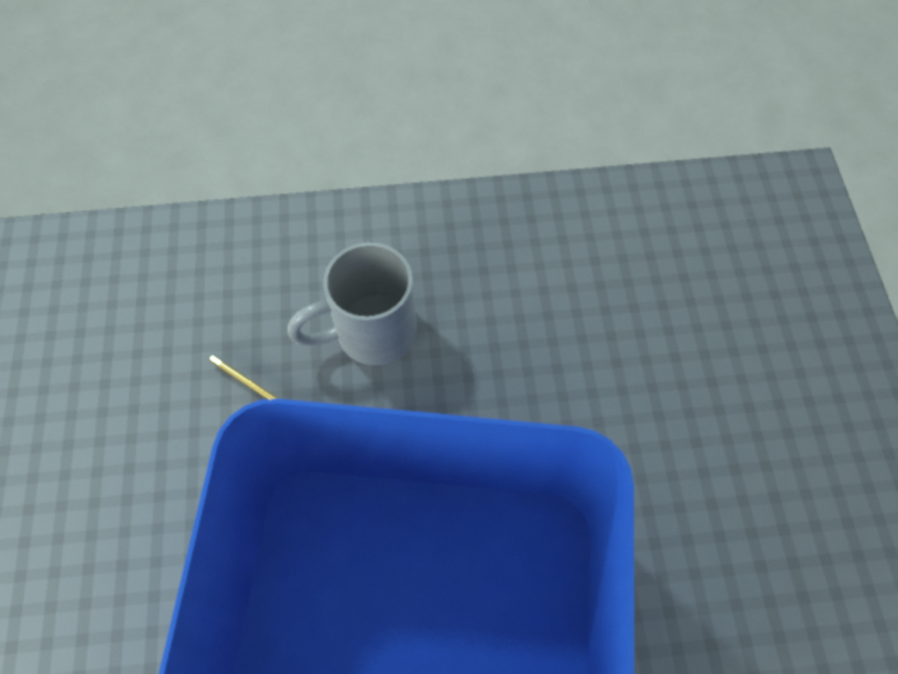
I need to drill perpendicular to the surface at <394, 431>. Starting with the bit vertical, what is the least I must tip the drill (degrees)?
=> 90
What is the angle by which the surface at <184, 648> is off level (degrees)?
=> 90
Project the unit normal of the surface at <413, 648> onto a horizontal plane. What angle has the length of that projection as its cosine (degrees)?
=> 90
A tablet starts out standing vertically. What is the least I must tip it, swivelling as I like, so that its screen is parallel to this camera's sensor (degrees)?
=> 64
